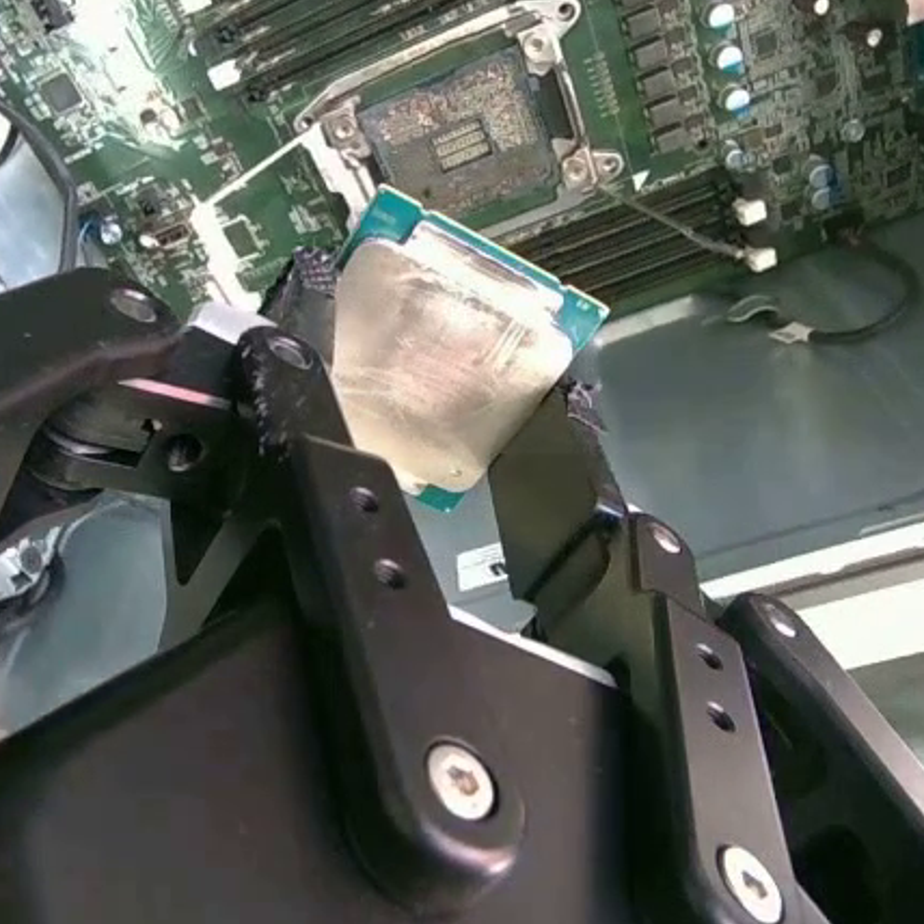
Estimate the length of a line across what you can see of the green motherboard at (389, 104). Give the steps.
Physical size: about 31.2 cm
Edges: (18, 104), (918, 104)
Size in the image = 918 - 18 = 900 px
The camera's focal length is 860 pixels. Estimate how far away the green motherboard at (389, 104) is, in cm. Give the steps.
Distance from the camera = focal length * physical size / size in the image = 860 * 31.2 / 900 = 29.8 cm
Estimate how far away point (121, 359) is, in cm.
9.6
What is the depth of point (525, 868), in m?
0.066
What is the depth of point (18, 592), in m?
0.331
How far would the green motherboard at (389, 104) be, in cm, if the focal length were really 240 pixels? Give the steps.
Distance from the camera = focal length * physical size / size in the image = 240 * 31.2 / 900 = 8.3 cm
